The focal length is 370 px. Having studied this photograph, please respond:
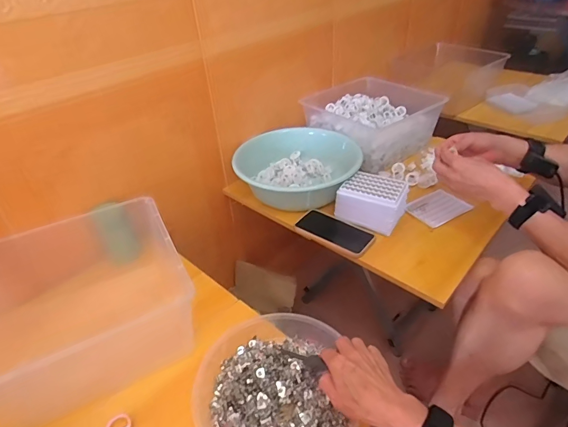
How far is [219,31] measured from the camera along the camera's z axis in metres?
0.805

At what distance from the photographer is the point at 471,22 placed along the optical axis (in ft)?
5.008

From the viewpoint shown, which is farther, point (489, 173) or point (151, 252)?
point (151, 252)

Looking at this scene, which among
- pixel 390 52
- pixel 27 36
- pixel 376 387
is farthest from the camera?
pixel 390 52

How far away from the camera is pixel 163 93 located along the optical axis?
76.6cm

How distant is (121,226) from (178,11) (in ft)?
1.371

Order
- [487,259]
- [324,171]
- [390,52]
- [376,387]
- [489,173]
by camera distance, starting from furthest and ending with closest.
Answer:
[390,52] → [324,171] → [487,259] → [489,173] → [376,387]

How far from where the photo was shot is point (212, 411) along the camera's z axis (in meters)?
0.497

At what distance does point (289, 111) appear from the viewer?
3.445 feet

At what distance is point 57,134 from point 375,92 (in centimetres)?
83.5

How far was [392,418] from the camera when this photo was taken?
0.380 meters

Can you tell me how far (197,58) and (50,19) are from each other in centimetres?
26.8

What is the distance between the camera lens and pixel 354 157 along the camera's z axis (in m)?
0.882

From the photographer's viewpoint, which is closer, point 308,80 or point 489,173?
point 489,173

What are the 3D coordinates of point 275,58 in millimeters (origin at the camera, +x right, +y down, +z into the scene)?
(-22, -391, 960)

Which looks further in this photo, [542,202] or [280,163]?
[280,163]

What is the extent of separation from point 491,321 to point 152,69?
0.766 m

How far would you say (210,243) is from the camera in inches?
40.75

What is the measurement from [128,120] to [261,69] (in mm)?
365

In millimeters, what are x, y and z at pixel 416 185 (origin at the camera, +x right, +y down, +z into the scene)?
(329, -68, 922)

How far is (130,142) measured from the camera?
756 mm

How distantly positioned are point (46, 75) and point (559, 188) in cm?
97.8

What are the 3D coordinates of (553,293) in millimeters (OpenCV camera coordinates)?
(422, 125, 573)
